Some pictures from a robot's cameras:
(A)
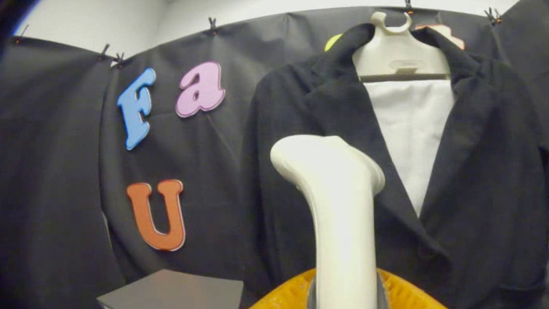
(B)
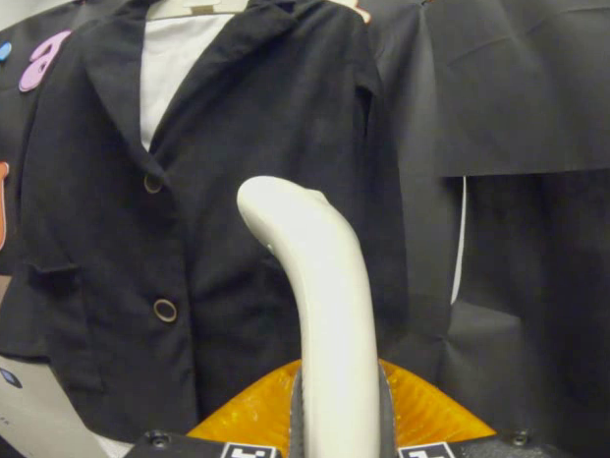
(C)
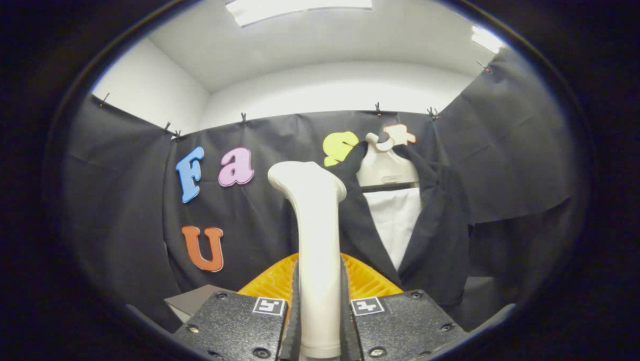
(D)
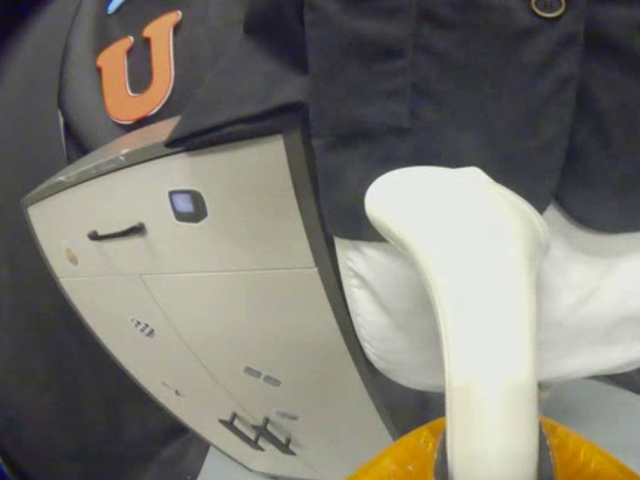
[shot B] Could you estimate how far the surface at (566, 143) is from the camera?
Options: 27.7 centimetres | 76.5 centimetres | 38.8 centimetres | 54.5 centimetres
38.8 centimetres
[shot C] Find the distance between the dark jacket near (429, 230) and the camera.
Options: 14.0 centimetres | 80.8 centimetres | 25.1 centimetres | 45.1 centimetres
25.1 centimetres
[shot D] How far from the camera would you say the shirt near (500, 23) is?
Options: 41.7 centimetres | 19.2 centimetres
19.2 centimetres
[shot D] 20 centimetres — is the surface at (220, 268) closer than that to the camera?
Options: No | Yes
No
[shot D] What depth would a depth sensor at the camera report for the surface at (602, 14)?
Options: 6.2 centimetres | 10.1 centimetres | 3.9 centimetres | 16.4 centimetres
16.4 centimetres
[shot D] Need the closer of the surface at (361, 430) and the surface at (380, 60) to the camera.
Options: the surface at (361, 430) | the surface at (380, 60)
the surface at (380, 60)
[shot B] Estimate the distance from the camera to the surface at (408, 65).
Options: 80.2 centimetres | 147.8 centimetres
80.2 centimetres
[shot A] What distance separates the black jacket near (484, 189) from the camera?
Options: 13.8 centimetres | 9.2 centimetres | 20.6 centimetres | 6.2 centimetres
20.6 centimetres
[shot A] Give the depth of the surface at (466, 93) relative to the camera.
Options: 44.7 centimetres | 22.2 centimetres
22.2 centimetres
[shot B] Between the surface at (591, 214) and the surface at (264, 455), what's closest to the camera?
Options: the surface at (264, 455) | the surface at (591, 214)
the surface at (264, 455)
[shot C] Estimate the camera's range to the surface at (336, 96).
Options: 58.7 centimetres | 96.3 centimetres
96.3 centimetres
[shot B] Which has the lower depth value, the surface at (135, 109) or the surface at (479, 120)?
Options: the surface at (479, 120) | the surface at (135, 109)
the surface at (135, 109)
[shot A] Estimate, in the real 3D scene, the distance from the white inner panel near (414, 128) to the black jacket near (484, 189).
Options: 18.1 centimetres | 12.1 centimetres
12.1 centimetres
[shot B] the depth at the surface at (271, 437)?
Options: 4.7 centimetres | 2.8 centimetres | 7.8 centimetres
7.8 centimetres
